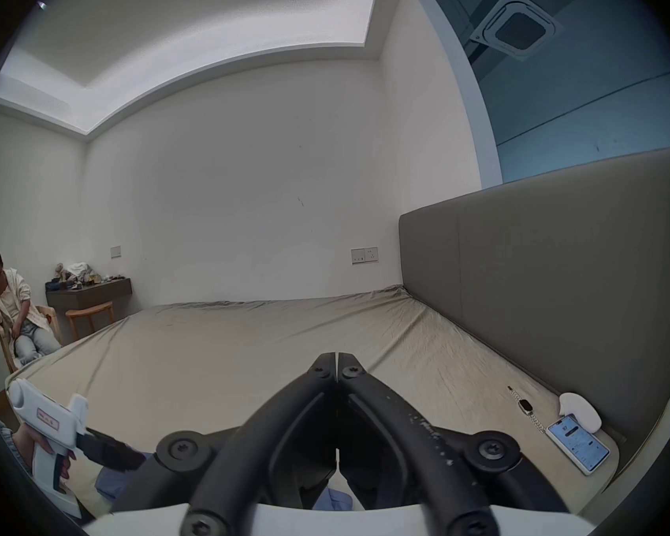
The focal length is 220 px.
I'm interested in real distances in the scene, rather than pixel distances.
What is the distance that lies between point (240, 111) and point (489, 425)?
2094 mm

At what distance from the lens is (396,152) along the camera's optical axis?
140.8 cm

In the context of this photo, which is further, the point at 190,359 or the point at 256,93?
the point at 256,93

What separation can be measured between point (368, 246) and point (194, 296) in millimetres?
1349

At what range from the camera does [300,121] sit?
1.360 m

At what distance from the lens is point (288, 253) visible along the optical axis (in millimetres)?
1476

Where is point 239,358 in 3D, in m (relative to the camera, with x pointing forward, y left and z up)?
(0.732, 0.349, -0.332)

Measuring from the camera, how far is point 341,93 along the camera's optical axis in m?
1.338

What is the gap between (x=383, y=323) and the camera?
0.955m

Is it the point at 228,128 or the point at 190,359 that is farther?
the point at 228,128

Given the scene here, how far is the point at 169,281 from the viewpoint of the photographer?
1.465 metres

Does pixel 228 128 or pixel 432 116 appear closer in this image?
pixel 432 116

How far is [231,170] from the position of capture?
4.543 feet

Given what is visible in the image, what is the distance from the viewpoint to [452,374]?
52.0 cm

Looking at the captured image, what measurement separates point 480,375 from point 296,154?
61.08 inches

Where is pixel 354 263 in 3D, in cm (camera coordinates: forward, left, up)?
(150.2, -12.9, 3.0)

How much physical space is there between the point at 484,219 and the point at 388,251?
94.3 cm

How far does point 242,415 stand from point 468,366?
24.37 inches

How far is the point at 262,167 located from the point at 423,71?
3.835 feet

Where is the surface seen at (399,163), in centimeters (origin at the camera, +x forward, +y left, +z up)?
(140.1, -44.3, 72.4)

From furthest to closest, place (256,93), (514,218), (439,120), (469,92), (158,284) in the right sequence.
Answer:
(158,284)
(256,93)
(439,120)
(469,92)
(514,218)

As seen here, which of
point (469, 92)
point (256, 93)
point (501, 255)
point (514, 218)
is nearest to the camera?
point (514, 218)

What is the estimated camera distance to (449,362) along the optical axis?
0.578 m
